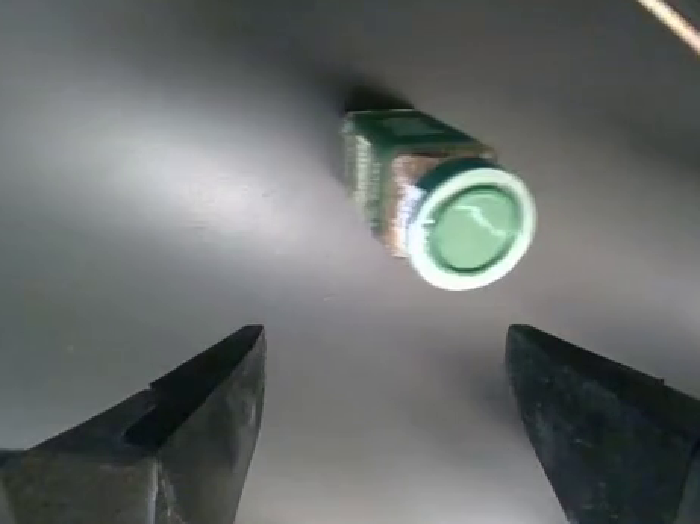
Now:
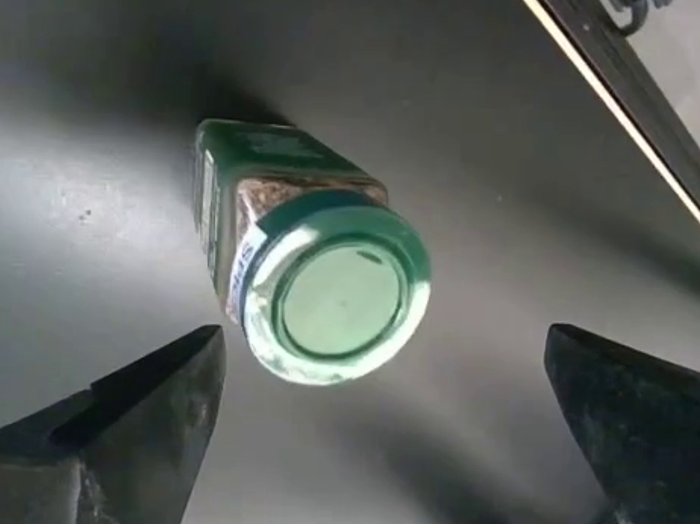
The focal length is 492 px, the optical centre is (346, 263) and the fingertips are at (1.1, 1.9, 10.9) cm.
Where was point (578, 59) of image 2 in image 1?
[661, 9]
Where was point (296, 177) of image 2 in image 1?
[434, 151]
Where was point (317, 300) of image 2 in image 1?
[455, 235]
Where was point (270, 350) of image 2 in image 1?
[428, 269]
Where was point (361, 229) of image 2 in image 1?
[480, 183]
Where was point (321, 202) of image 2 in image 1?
[452, 168]
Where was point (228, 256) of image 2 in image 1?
[389, 211]
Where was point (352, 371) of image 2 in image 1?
[481, 281]
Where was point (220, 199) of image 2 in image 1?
[380, 171]
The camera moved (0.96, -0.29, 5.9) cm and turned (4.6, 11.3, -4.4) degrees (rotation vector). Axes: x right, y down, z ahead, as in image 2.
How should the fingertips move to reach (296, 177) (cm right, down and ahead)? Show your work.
Match in image 1: (434, 151)
Lens distortion: small
Without the rotation = (434, 151) rotated by (-4.6, -11.3, 4.4) degrees = (342, 197)
Disparity in x = 342 − 296 = 46 px
Pixels from centre = 342 − 346 = -4 px
Depth = (focal length × move right − pixels from centre × move ahead) / disparity = (492 × 0.96 − (-4) × 5.9) / 46 = (472.32 − (-23.6)) / 46 = 495.92 / 46 = 10.8 cm
Right of the camera = (x − centre x) × depth / focal length = (296 − 346) × 10.8 / 492 = -1.1 cm
Down from the camera = (y − centre y) × depth / focal length = (177 − 263) × 10.8 / 492 = -1.9 cm
Offset = (right, down, depth) − fingertips = (-1.1, -1.9, 10.8) − (1.1, 1.9, 10.9) = (-2.2, -3.8, -0.1) cm
Would the fingertips close on that exact spot? no
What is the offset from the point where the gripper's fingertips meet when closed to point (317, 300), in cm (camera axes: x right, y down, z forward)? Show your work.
Match in image 1: (455, 235)
Lens distortion: small
Without the rotation = (455, 235) rotated by (-4.6, -11.3, 4.4) degrees = (357, 279)
Disparity in x = 357 − 317 = 40 px
Pixels from centre = 357 − 346 = 11 px
Depth = (focal length × move right − pixels from centre × move ahead) / disparity = (492 × 0.96 − 11 × 5.9) / 40 = (472.32 − 64.9) / 40 = 407.42 / 40 = 10.2 cm
Right of the camera = (x − centre x) × depth / focal length = (317 − 346) × 10.2 / 492 = -0.6 cm
Down from the camera = (y − centre y) × depth / focal length = (300 − 263) × 10.2 / 492 = 0.8 cm
Offset = (right, down, depth) − fingertips = (-0.6, 0.8, 10.2) − (1.1, 1.9, 10.9) = (-1.7, -1.1, -0.7) cm
Would the fingertips close on that exact spot? maybe
